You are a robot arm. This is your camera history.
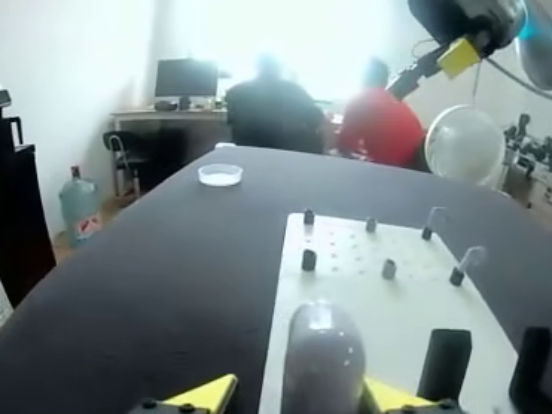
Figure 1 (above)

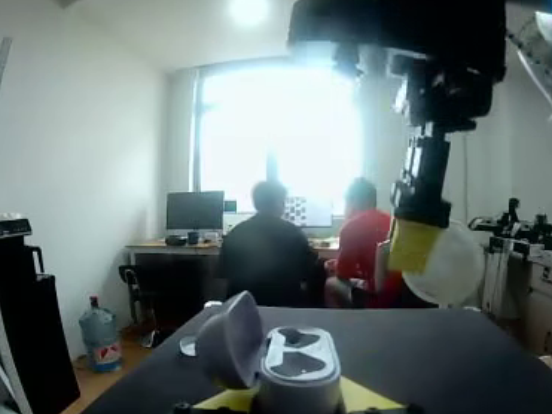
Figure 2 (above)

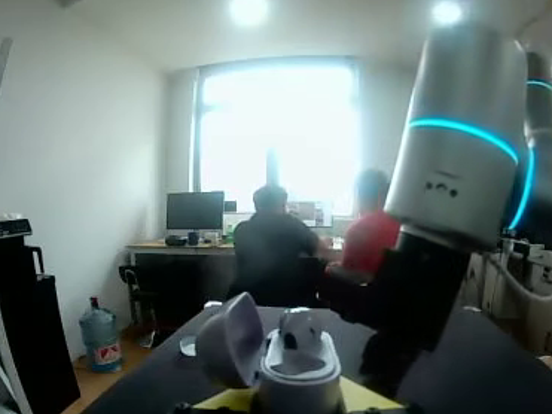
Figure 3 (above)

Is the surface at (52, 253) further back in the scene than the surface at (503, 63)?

yes

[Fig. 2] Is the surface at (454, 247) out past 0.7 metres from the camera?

yes

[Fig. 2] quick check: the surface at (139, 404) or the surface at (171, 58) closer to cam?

Comparing the surface at (139, 404) and the surface at (171, 58), the smaller distance from the camera belongs to the surface at (139, 404).

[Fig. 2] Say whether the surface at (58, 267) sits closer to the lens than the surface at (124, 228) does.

yes

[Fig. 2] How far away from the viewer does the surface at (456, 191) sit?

The depth of the surface at (456, 191) is 2.68 metres.

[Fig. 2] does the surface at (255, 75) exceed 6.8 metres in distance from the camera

no

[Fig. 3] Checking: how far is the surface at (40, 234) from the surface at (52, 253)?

The real-world distance between the surface at (40, 234) and the surface at (52, 253) is approximately 0.16 metres.

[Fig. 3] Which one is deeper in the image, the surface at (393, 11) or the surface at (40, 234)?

Of the surface at (40, 234) and the surface at (393, 11), the camera is farther from the surface at (393, 11).

